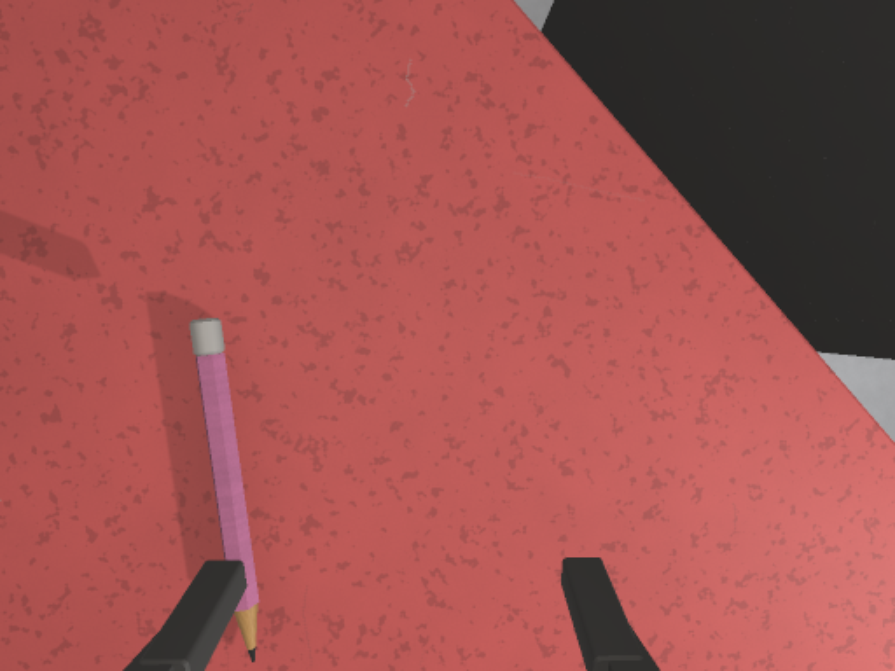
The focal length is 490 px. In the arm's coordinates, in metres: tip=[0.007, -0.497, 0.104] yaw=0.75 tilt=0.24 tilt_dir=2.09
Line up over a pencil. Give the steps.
Pencil: pixel (226, 465)
Spot straight below the gripper: (409, 475)
Error right in the image ≈ -0.059 m
Error up in the image ≈ 0.009 m
Image right, in the arm's axes = (cos(yaw), sin(yaw)) = (cos(0.75), sin(0.75)) = (0.732, 0.682)
Image up, in the arm's axes = (-sin(yaw), cos(yaw)) = (-0.682, 0.732)
Move = error right × image right + error up × image up = -0.059 × (0.732, 0.682) + 0.009 × (-0.682, 0.732) = (-0.049, -0.034) m
Target = tip + move = (0.007, -0.497) + (-0.049, -0.034) = (-0.042, -0.531) m
Distance to move = √((-0.049)² + (-0.034)²) = 0.060 m
Lined up before moving (within 0.02 m)? 0.060 ≥ 0.02, so no
